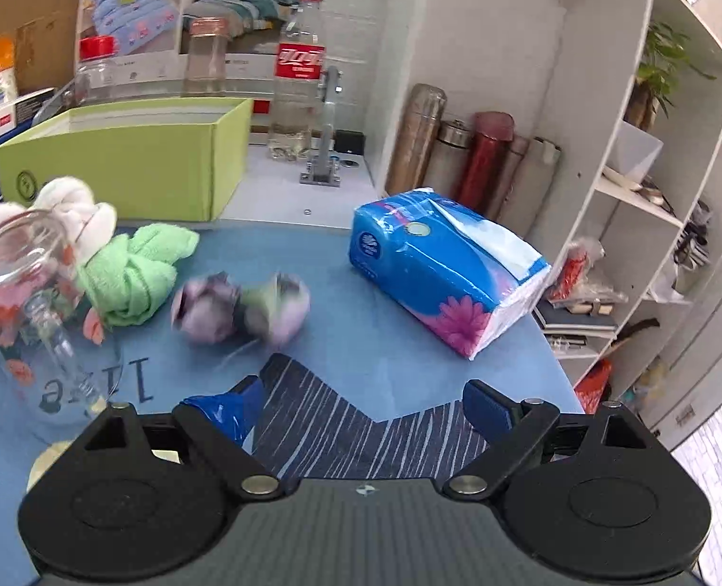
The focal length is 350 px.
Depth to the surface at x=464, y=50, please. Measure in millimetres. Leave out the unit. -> 483
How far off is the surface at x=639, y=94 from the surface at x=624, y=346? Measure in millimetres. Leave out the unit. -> 826
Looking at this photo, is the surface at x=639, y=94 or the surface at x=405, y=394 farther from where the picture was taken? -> surface at x=639, y=94
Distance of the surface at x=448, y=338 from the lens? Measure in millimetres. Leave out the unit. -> 243
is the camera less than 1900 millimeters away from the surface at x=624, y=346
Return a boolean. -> true
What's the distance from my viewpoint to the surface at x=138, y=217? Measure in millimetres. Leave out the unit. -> 276
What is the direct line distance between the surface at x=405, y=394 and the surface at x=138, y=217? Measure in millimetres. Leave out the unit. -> 275
